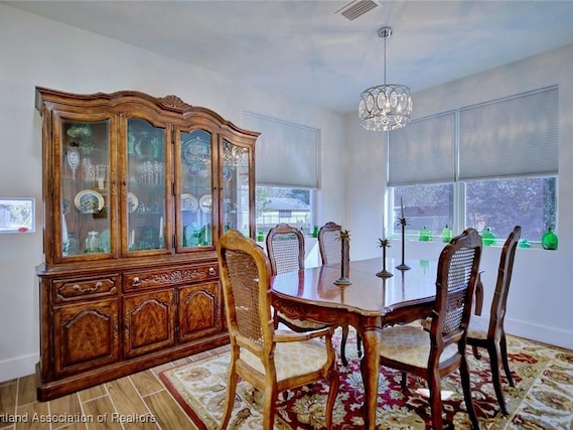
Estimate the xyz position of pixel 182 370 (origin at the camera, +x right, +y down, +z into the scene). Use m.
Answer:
(-0.81, 1.22, 2.55)

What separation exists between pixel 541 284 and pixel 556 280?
128 millimetres

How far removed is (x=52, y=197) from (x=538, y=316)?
14.0 ft

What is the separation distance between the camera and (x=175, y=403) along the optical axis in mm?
2114

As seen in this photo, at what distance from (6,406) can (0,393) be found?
0.23 m

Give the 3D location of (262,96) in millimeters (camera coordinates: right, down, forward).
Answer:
(-293, -1458, 3959)

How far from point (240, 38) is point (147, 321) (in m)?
2.49

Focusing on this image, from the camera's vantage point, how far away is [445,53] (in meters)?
3.03

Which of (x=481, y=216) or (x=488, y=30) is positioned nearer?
(x=488, y=30)

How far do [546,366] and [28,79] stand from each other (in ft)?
15.2

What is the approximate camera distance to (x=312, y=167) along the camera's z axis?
14.9 ft

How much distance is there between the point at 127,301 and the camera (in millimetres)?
2509

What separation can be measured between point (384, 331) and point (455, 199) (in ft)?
7.69

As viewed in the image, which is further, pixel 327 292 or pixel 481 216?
pixel 481 216

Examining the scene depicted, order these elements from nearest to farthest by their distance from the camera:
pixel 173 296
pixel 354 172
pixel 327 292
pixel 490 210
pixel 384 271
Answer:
1. pixel 327 292
2. pixel 384 271
3. pixel 173 296
4. pixel 490 210
5. pixel 354 172

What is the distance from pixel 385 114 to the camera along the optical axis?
2.56 metres

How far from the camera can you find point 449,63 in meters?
3.24

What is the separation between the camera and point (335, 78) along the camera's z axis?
3593 mm

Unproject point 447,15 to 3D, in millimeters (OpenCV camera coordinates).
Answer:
(1223, -1512, 2408)

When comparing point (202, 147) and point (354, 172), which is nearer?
point (202, 147)

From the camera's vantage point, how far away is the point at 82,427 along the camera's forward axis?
1897mm

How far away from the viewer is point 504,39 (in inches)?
109

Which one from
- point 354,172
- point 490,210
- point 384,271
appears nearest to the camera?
point 384,271
